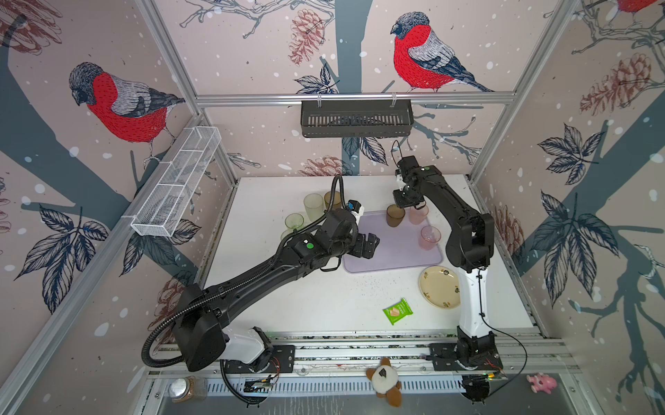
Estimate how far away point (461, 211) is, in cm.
61.3
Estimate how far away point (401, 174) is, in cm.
84.5
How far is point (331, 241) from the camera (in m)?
0.565
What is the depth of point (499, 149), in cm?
110.1
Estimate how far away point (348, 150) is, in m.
1.158
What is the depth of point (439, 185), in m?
0.691
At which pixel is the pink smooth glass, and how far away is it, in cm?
(427, 241), 92.2 cm
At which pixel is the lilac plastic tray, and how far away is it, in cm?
(399, 247), 98.5 cm
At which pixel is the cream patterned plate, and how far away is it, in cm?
(439, 285), 87.3 cm
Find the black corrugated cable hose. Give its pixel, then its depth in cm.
(325, 215), 58.3 cm
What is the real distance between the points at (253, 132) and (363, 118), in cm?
47.5
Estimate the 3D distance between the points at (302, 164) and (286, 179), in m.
0.116
